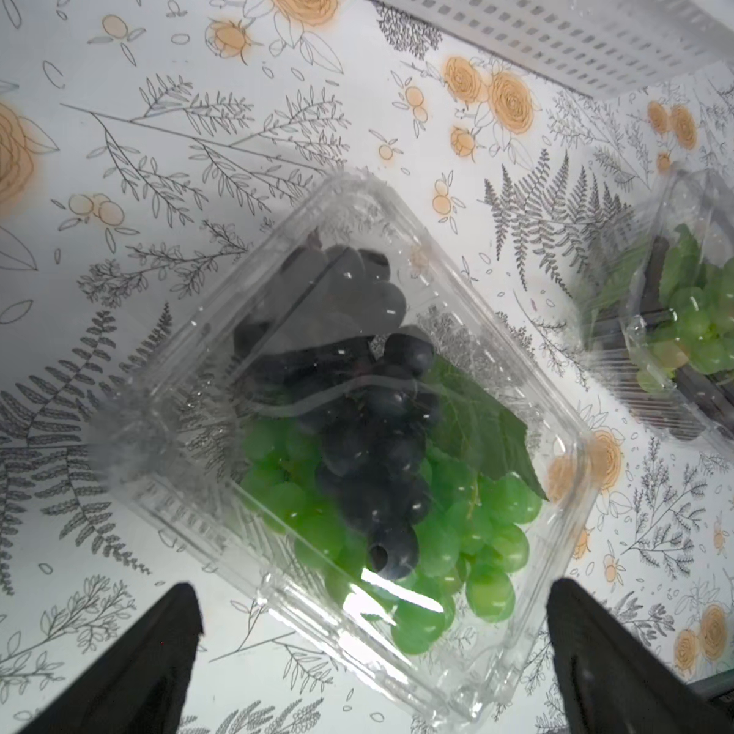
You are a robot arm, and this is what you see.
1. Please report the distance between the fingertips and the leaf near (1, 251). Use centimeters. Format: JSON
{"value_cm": 17.3}
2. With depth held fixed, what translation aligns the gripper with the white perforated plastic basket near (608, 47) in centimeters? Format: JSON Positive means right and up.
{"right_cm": 14.6, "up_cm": 13.6}
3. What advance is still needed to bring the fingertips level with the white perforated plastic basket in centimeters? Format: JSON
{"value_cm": 24.2}
